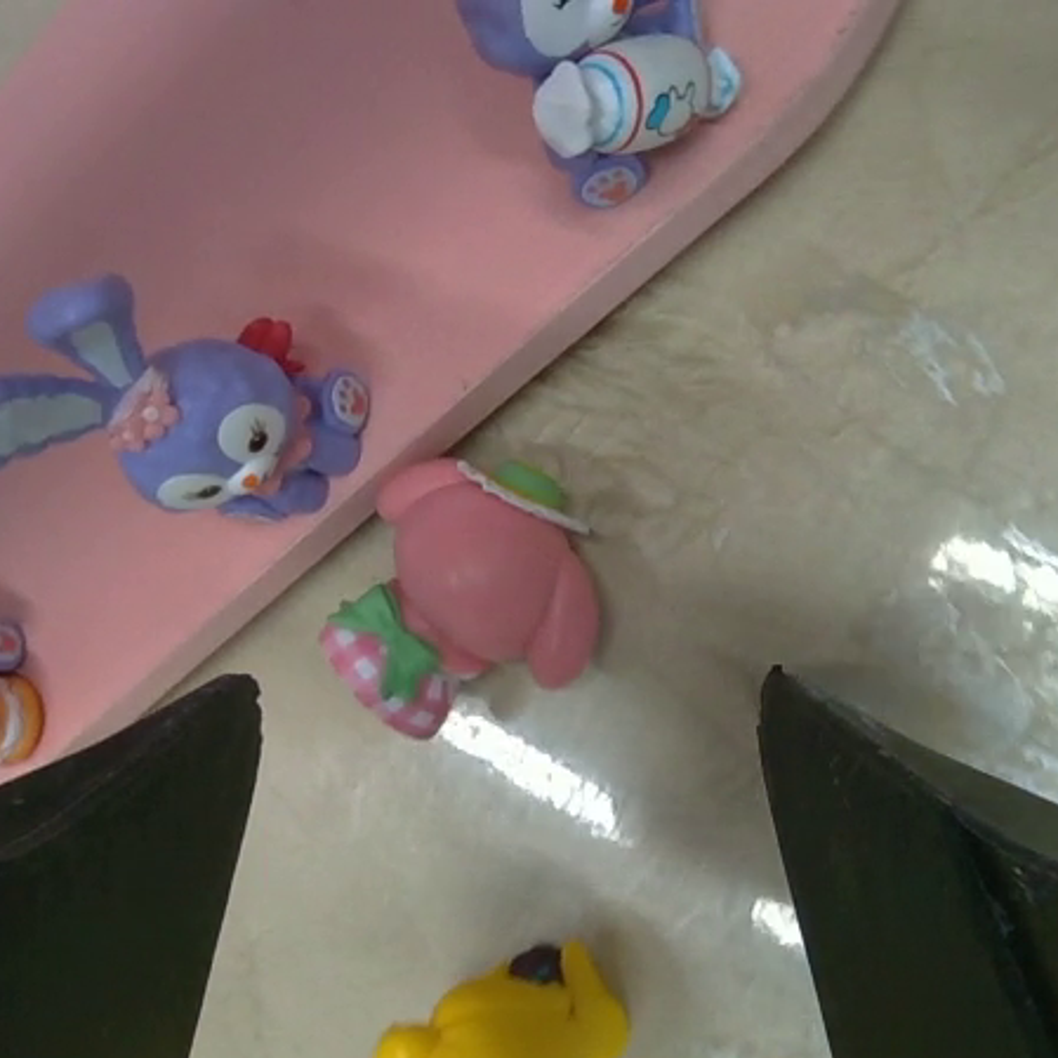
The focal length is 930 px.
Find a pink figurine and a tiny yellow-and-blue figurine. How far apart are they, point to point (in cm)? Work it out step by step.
Pink figurine: at (491, 587), depth ≈ 19.0 cm
Tiny yellow-and-blue figurine: at (507, 1049), depth ≈ 17.0 cm
Difference in the image plane ≈ 8.5 cm
Depth difference = 19.0 - 17.0 = 2.0 cm
Total distance = sqrt(difference in the image plane^2 + depth difference^2) = sqrt(8.5^2 + 2.0^2) = 8.7 cm
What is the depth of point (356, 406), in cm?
20.4
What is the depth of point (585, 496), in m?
0.22
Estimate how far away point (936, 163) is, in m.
0.19
